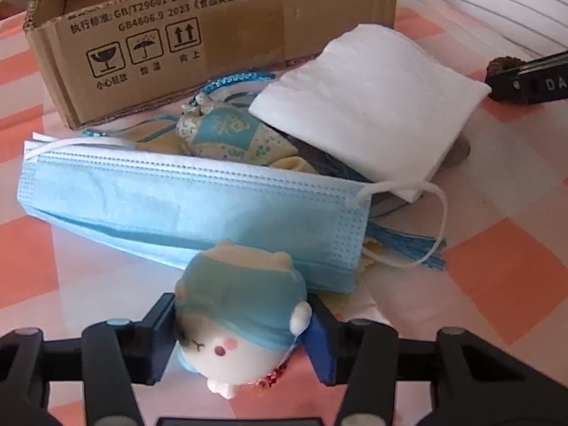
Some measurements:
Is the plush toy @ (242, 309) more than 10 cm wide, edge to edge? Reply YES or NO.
NO

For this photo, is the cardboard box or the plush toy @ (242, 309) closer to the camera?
The plush toy

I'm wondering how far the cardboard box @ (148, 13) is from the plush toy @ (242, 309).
17.8 cm

